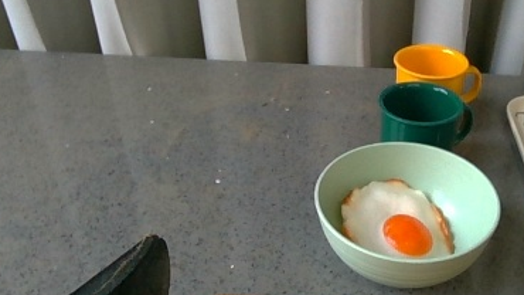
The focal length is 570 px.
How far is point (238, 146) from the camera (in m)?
0.551
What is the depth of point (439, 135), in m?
0.479
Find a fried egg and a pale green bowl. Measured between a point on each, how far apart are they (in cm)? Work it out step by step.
Fried egg: pixel (390, 217), depth ≈ 42.3 cm
Pale green bowl: pixel (462, 192), depth ≈ 43.7 cm
Offset in the image plane ≈ 6.0 cm
Depth offset = 43.7 - 42.3 = 1.4 cm
Straight-line distance = √(offset in the image plane² + depth offset²) = √(6.0² + 1.4²) = 6.2 cm
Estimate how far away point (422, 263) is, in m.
0.346
